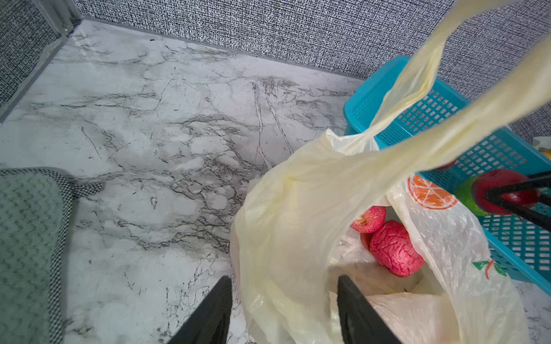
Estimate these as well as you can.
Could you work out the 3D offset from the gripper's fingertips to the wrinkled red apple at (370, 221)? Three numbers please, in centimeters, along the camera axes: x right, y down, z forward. (12.6, 1.1, 17.9)
